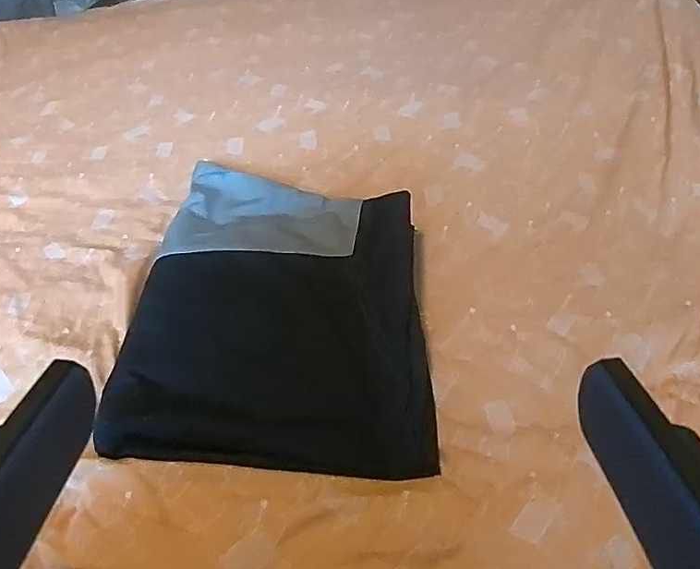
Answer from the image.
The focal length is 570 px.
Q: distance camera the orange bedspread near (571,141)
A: 0.725 m
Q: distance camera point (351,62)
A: 0.949 m
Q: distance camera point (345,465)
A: 0.405 m
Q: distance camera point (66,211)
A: 0.652 m
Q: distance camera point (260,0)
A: 1.236 m
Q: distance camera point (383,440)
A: 0.420 m
